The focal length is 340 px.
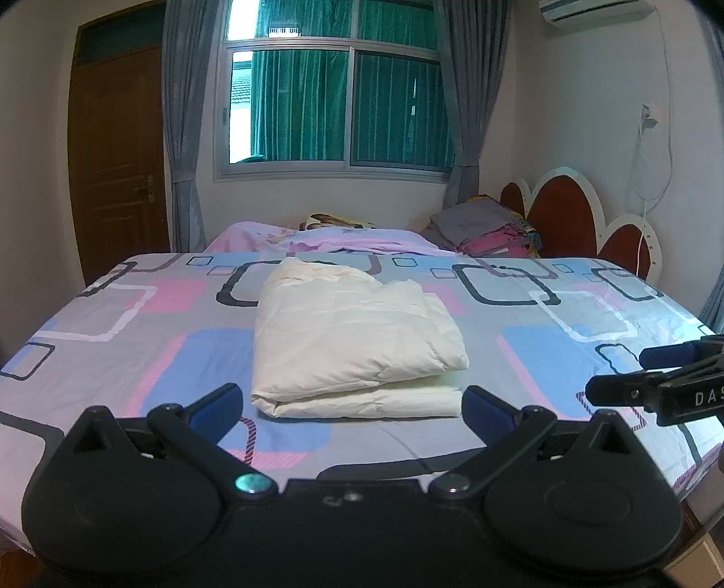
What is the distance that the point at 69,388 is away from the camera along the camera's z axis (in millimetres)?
351

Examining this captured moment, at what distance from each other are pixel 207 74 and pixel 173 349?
6.726 feet

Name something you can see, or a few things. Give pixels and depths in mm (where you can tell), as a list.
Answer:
- cream padded garment (353, 344): 389 mm
- curtained window (335, 100)
- headboard (561, 217): 1613 mm
- patterned bed sheet (136, 362): 430 mm
- wooden door (118, 158): 1728 mm

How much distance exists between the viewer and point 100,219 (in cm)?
189.0

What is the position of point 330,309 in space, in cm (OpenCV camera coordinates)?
(-3.3, 0.2, 44.8)

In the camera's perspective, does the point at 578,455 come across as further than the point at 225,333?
No

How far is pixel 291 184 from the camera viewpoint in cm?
207.3

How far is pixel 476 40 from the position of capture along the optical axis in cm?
164.7

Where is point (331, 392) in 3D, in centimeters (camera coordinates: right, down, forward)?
(-2.7, 9.6, 38.0)

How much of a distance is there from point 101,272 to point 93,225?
1.234 ft

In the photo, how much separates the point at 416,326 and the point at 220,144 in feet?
6.731

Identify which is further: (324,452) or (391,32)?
(391,32)

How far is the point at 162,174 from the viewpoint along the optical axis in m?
1.829

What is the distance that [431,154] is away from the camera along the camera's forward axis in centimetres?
214.9

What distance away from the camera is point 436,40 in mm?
1755

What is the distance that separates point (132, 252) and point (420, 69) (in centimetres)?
238.0

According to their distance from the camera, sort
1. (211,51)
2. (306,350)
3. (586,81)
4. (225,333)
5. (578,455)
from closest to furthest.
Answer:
(578,455) → (306,350) → (225,333) → (586,81) → (211,51)

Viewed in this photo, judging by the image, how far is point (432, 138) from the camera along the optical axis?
2099 mm
